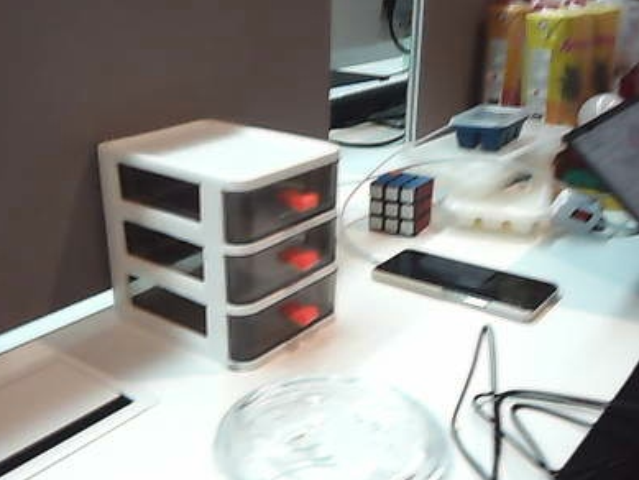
- Which is farther from the spot the photo was taken from, the point at 145,122 or the point at 319,418?
- the point at 145,122
- depth of the point at 542,459 relative to the point at 365,451, how much more
- 19.2 cm
- Hey, which is nearer the camera, the point at 216,186 or the point at 265,0?
- the point at 216,186
